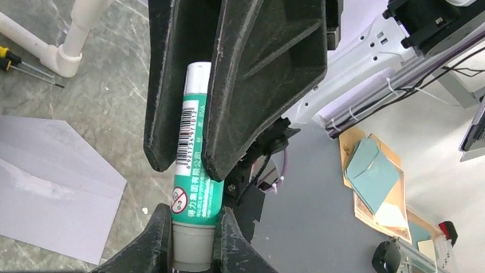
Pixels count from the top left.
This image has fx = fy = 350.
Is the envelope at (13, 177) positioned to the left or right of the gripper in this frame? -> left
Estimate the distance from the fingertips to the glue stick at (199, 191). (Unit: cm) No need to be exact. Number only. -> 3
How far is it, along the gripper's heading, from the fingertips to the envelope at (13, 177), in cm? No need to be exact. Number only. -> 18
